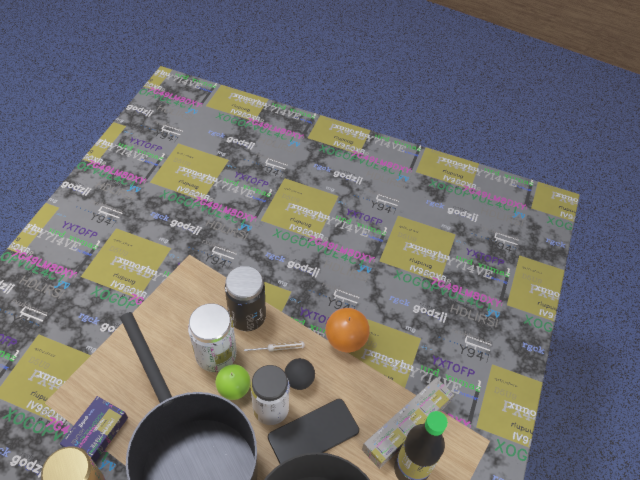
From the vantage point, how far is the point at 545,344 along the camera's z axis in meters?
1.268

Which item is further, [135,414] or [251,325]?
[251,325]

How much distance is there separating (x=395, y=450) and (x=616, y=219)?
5.603 ft

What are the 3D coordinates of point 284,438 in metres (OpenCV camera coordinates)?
(-0.062, 0.346, 1.127)

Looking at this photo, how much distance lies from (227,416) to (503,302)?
0.600 meters

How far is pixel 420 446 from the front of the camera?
972 mm

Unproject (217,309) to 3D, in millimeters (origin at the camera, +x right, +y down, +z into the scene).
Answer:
(-179, 121, 1131)

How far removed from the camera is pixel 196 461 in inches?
43.36

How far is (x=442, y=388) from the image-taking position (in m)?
1.165

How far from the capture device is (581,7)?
2842 millimetres

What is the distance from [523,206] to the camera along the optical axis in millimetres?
1472

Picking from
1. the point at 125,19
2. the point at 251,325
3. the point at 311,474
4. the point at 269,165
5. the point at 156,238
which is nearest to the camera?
the point at 311,474

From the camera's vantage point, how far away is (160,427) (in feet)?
3.588

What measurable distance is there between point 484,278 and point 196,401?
64.2 cm

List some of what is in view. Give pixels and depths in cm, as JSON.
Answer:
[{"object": "jar", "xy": [212, 337], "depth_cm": 109.9}]

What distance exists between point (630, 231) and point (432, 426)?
1.799 metres

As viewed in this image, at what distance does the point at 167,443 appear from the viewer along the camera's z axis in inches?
43.98

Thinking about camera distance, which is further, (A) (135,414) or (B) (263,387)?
(A) (135,414)
